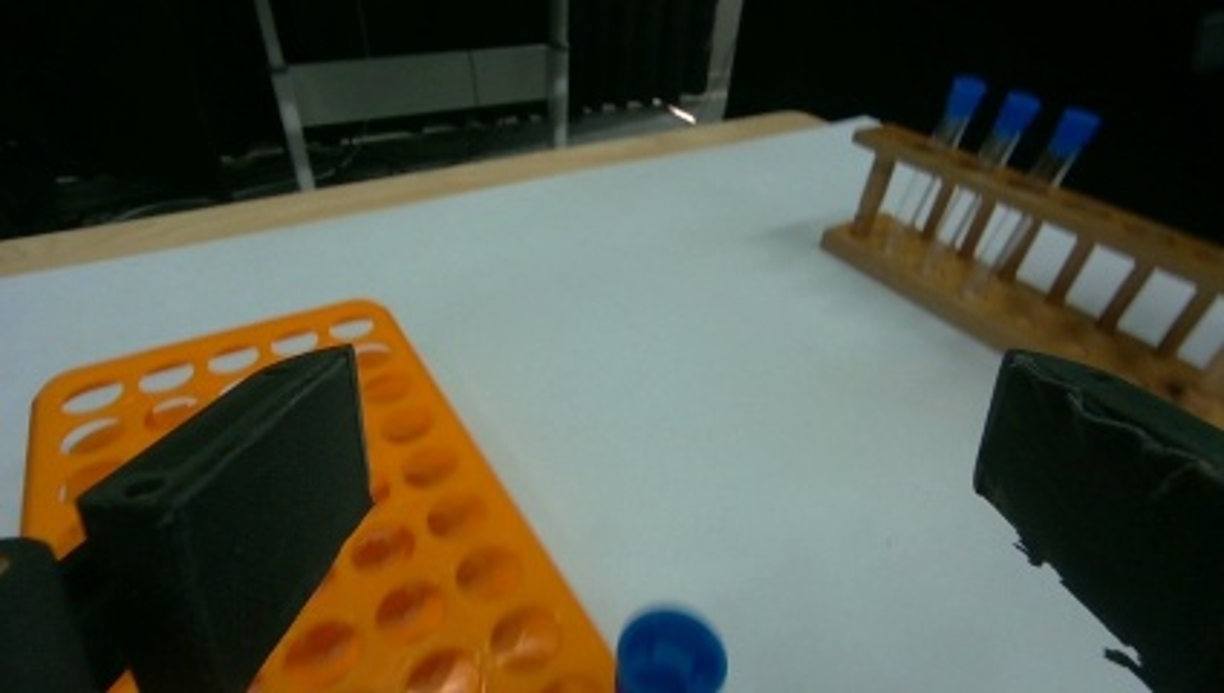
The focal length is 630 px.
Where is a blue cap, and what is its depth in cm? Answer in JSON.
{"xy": [668, 648], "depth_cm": 9.5}
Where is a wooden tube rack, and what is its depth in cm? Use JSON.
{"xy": [1017, 316], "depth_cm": 36.6}
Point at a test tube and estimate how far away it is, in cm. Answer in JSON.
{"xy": [1023, 105], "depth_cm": 32.7}
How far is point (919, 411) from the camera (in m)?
0.316
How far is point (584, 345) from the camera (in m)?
0.342
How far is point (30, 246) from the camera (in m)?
0.415
